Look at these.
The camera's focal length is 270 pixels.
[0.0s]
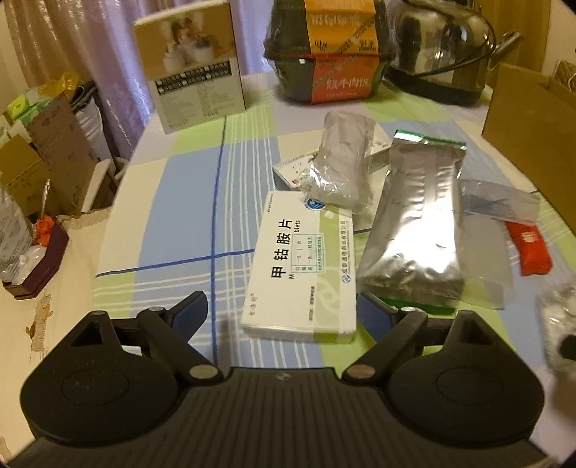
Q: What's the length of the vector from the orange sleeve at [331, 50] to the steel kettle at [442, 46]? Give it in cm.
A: 22.0 centimeters.
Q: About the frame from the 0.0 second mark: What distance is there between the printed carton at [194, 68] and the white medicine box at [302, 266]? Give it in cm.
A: 30.6 centimeters.
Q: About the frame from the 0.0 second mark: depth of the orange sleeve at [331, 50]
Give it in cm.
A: 29.4 centimeters.
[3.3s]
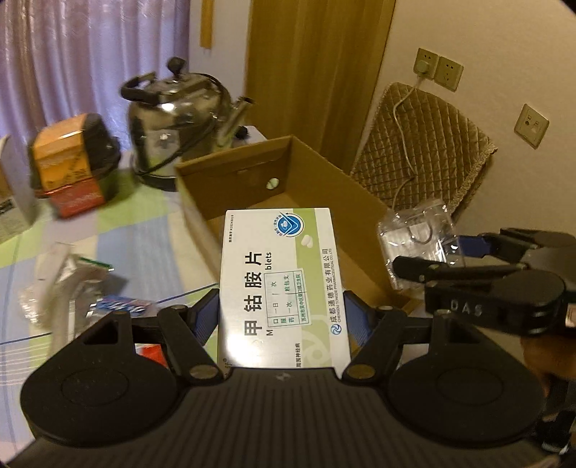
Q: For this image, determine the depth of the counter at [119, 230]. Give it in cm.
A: 41.6 centimeters.
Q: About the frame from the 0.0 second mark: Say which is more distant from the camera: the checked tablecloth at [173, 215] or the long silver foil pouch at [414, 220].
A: The checked tablecloth.
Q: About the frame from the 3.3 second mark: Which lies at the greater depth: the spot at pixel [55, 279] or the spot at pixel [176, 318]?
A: The spot at pixel [55, 279].
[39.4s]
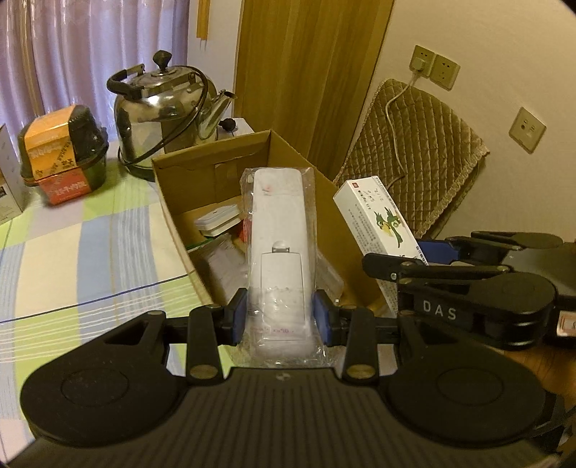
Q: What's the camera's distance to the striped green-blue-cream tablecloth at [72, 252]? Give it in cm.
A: 35.9 centimeters.
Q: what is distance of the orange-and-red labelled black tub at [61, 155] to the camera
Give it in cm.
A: 34.3 centimeters.
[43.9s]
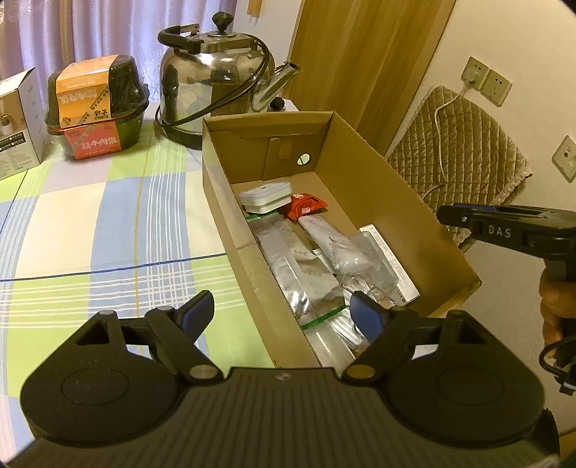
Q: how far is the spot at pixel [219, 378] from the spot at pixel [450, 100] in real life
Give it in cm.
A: 86.7 centimeters.
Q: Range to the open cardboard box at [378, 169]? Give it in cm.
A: 34.2 centimeters.
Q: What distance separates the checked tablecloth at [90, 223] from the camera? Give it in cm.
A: 32.3 centimeters.
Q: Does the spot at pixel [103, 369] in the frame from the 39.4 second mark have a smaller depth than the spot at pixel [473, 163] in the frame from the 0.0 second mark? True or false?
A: True.
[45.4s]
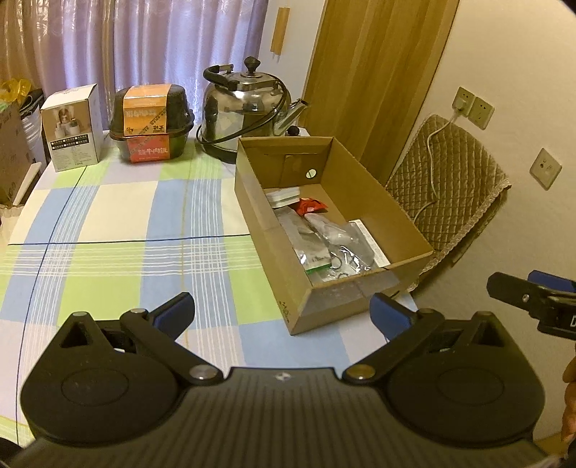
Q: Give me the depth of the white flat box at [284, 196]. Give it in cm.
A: 49.3 centimeters.
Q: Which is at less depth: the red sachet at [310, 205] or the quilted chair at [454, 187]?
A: The red sachet.
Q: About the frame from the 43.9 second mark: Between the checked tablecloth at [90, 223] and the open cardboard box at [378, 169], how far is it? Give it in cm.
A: 42.1 centimeters.
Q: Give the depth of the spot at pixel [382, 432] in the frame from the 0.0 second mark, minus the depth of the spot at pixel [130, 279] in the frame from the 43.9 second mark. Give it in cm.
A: -25.3 centimeters.
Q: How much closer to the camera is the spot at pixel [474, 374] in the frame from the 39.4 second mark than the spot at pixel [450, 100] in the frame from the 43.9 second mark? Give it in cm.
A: 56.6 centimeters.
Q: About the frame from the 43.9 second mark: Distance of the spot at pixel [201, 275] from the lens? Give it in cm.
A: 31.9 centimeters.
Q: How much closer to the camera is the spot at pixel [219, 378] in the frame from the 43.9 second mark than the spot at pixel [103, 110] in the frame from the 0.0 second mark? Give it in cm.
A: 103.3 centimeters.
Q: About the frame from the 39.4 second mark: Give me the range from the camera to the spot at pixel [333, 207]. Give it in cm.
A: 37.2 centimeters.
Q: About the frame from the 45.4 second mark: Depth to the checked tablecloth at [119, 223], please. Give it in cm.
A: 44.0 centimeters.
